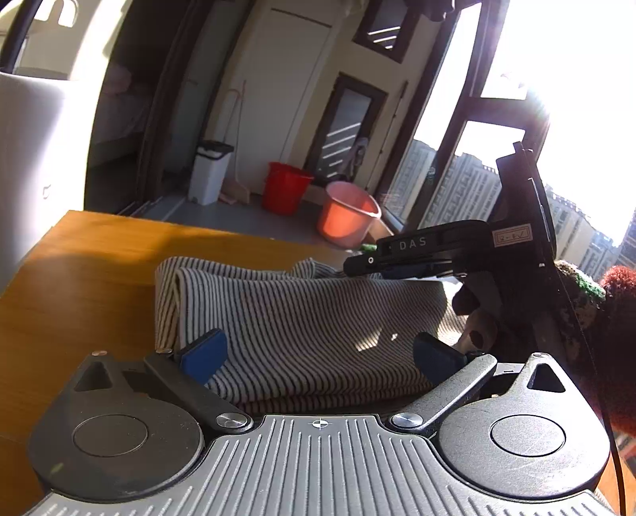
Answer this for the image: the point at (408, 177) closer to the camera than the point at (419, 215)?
no

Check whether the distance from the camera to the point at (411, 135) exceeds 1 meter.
yes

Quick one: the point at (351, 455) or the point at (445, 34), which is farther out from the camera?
Probably the point at (445, 34).

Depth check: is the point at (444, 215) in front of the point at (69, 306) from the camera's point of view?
no

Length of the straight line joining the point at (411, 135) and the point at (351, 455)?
Roughly 2.47 meters in a straight line.

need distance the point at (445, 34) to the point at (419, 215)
Around 1.72 meters.

